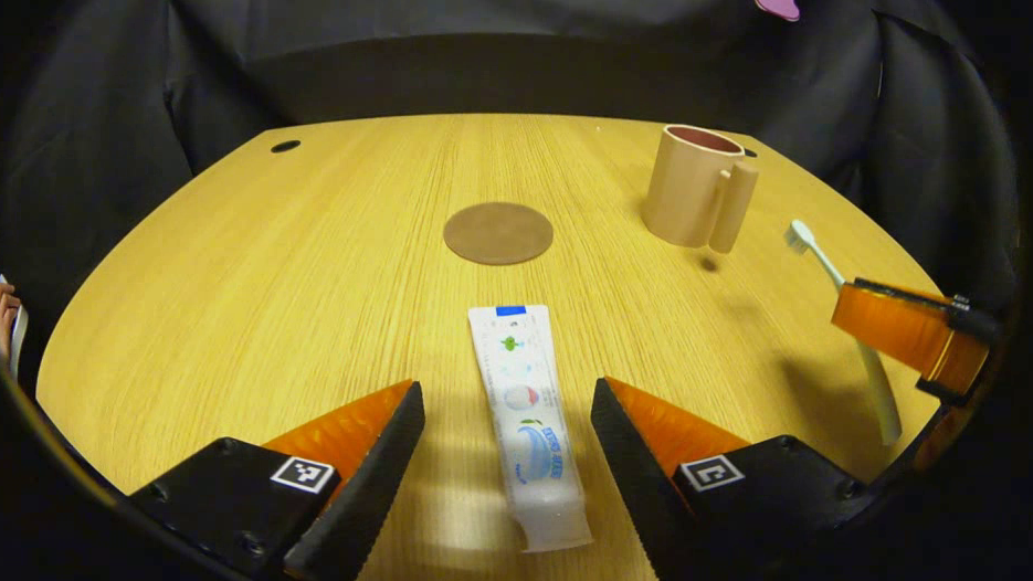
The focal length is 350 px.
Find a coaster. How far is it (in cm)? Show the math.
Location: (497, 233)
Edge pixels: (443, 233), (554, 233)
Apparent size = 554 - 443 = 111 px
Real size ≈ 9.6 cm
Distance = focal length × real size / apparent size = 350 × 9.6 / 111 = 30.3 cm
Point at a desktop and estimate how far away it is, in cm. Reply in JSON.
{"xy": [273, 283], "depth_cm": 23.7}
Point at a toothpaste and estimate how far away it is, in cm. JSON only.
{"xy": [527, 424], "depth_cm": 14.8}
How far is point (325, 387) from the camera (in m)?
0.17
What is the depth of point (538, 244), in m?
0.29
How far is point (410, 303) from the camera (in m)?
0.23
